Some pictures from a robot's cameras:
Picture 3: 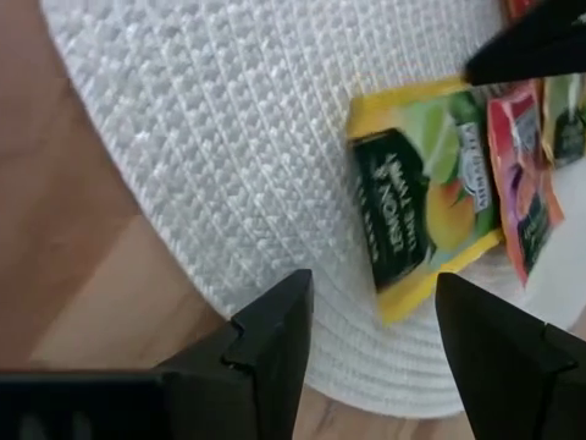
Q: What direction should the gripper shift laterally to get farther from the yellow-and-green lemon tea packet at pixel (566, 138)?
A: Left.
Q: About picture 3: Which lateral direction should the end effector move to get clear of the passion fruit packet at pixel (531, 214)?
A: Left.
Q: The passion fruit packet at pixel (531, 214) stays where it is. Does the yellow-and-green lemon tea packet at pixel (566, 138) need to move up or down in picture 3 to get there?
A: Down.
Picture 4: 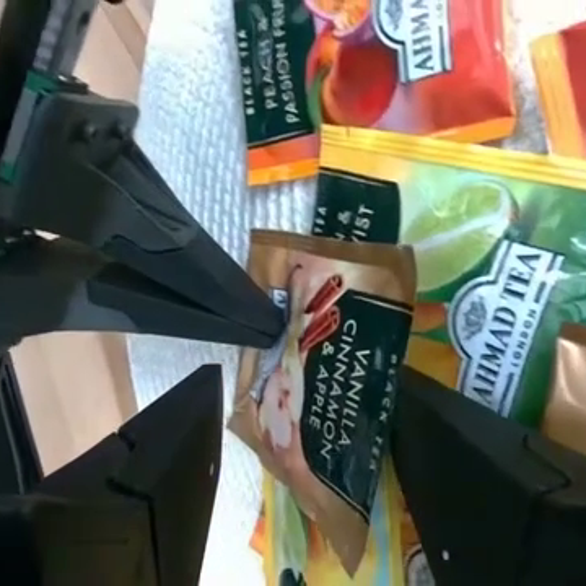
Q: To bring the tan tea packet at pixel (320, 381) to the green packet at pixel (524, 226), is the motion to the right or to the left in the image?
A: Right.
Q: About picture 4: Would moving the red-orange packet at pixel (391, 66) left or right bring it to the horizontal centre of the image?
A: Left.
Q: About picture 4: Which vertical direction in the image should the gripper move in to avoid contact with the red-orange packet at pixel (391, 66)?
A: Down.
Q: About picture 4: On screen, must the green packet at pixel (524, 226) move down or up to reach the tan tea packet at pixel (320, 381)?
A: Down.
